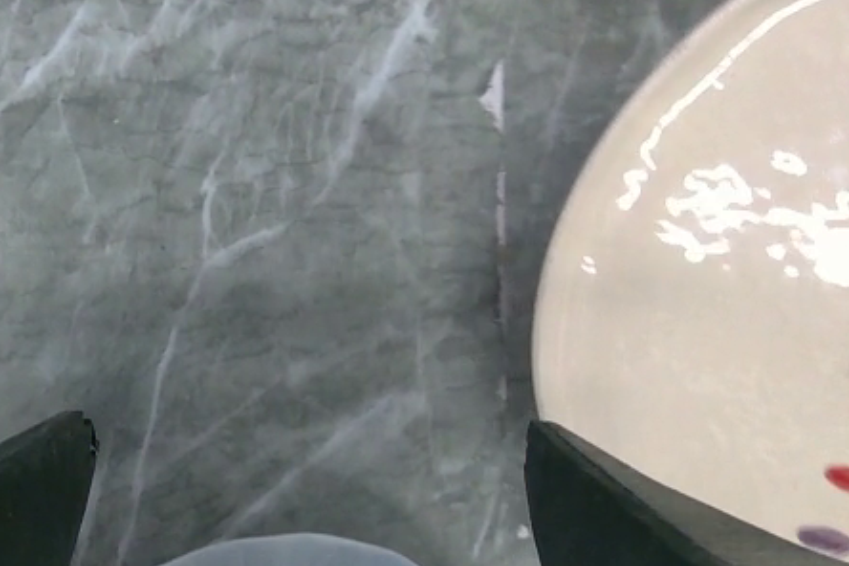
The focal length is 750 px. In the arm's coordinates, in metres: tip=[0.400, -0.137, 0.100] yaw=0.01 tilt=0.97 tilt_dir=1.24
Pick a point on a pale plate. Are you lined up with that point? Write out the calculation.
Pale plate: pixel (746, 303)
Where the gripper would land if it went straight down: (196, 403)
Gap right in the image ≈ 0.138 m
Gap up in the image ≈ 0.031 m
Image right, in the arm's axes = (cos(yaw), sin(yaw)) = (cos(0.01), sin(0.01)) = (1.000, 0.010)
Image up, in the arm's axes = (-sin(yaw), cos(yaw)) = (-0.010, 1.000)
Move = gap right × image right + gap up × image up = 0.138 × (1.000, 0.010) + 0.031 × (-0.010, 1.000) = (0.138, 0.032) m
New position = tip + move = (0.400, -0.137) + (0.138, 0.032) = (0.538, -0.105) m
Length of the move = √(0.138² + 0.032²) = 0.142 m
Lined up (within 0.02 m)? 0.142 ≥ 0.02, so no
